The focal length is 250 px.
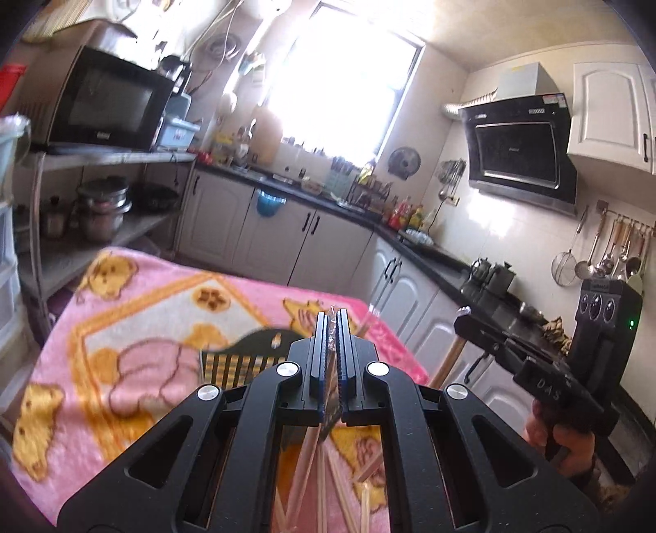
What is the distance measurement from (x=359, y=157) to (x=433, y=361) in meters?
1.792

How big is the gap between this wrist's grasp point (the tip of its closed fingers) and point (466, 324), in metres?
0.113

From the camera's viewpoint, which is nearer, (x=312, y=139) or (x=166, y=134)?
(x=166, y=134)

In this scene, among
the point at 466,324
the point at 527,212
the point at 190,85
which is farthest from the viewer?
the point at 190,85

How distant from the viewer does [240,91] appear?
63.97 inches

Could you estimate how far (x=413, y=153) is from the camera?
199.9cm

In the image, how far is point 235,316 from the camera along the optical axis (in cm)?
49.8

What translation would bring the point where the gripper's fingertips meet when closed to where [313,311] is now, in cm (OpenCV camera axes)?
(-3.7, 9.6, 51.9)

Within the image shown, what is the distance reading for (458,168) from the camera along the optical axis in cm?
177.0

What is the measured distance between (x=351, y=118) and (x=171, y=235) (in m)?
1.727

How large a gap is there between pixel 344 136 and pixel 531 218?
161.8 cm

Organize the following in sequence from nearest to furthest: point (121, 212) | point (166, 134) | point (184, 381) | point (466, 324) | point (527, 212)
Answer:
point (466, 324) → point (184, 381) → point (121, 212) → point (166, 134) → point (527, 212)

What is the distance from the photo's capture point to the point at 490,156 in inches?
49.17

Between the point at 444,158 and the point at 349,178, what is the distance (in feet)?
3.014

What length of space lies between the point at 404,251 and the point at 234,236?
1.036 m

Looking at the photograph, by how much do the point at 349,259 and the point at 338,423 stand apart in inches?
55.13

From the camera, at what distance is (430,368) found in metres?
0.815

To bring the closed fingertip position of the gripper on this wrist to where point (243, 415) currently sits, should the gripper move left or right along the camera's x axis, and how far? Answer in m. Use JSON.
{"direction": "left", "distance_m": 0.022}

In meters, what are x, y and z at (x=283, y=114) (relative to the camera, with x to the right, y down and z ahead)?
(-0.367, -1.248, 1.865)

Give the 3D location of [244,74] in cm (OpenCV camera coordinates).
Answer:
(-63.8, -144.8, 148.1)

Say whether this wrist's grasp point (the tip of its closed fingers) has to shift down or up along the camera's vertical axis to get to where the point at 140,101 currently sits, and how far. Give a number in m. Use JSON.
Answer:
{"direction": "up", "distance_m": 0.504}

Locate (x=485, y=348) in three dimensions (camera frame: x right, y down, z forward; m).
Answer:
(0.117, 0.064, 0.152)

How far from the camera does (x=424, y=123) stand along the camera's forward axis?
1960mm

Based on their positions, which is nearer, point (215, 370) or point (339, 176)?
point (215, 370)

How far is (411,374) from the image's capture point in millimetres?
532

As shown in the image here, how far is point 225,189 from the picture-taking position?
1422mm
